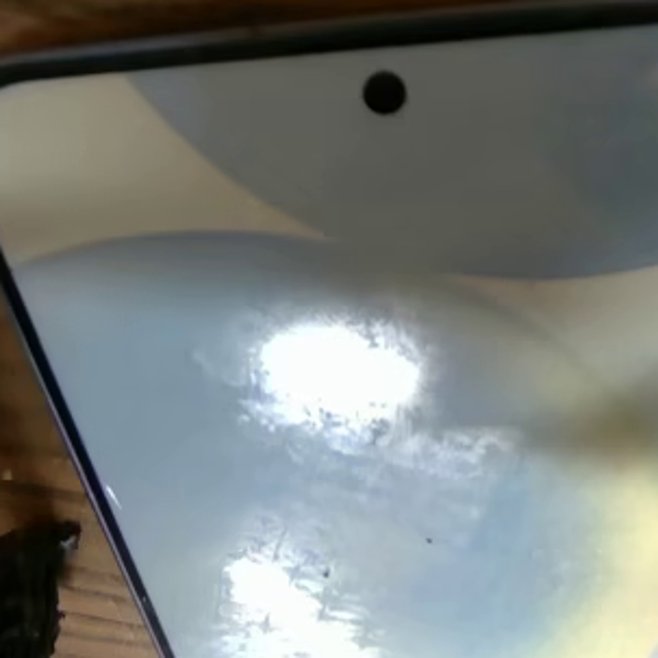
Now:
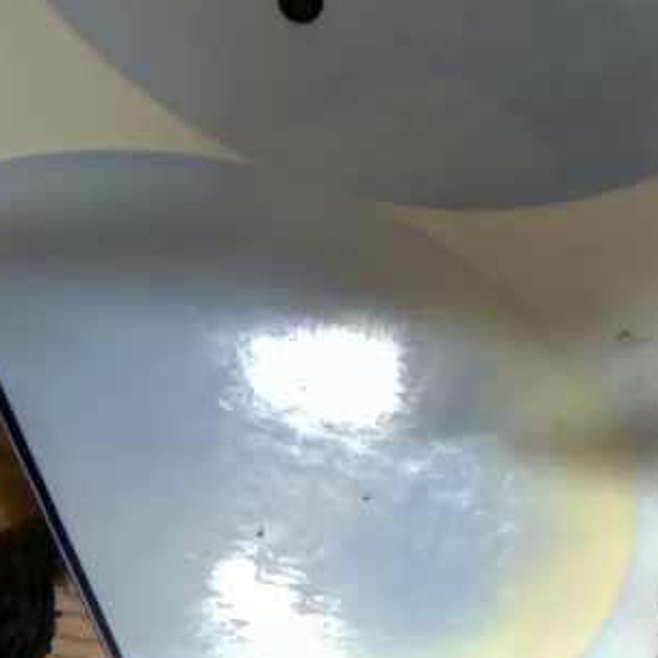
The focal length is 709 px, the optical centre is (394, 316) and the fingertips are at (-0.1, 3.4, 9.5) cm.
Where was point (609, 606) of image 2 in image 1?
out of view
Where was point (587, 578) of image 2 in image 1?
[637, 603]
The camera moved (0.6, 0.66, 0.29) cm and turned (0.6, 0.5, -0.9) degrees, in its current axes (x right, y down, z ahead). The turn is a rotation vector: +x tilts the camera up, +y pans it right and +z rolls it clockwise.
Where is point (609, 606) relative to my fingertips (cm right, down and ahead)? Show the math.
Match in image 1: out of view, so can't triangulate
Depth ≈ 9.7 cm
Right of the camera = (x - centre x) · depth / focal length = (609 - 394) · 9.7 / 709 = 2.9 cm
Down from the camera = (y - centre y) · depth / focal length = (606 - 316) · 9.7 / 709 = 4.0 cm
Offset = (right, down, depth) - fingertips = (2.9, 4.0, 9.7) - (-0.1, 3.4, 9.5) = (3.0, 0.6, 0.2) cm
Is that point where the fingertips would close? maybe
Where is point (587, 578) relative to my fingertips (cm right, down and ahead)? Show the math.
Match in image 1: (637, 603)
Lens distortion: small
Without the rotation = (637, 603) rotated by (-0.6, -0.5, 0.9) degrees = (627, 615)
Shift in x = 627 - 587 = 40 px
Pixels from centre = 627 - 394 = 233 px
Depth = (focal length · move right - pixels from centre · move ahead) / shift = (709 · 0.6 - 233 · 0.29) / 40 = (425.4 - 67.57) / 40 = 357.83 / 40 = 8.9 cm
Right of the camera = (x - centre x) · depth / focal length = (587 - 394) · 8.9 / 709 = 2.4 cm
Down from the camera = (y - centre y) · depth / focal length = (578 - 316) · 8.9 / 709 = 3.3 cm
Offset = (right, down, depth) - fingertips = (2.4, 3.3, 8.9) - (-0.1, 3.4, 9.5) = (2.5, -0.1, -0.6) cm
Is that point where the fingertips would close? maybe
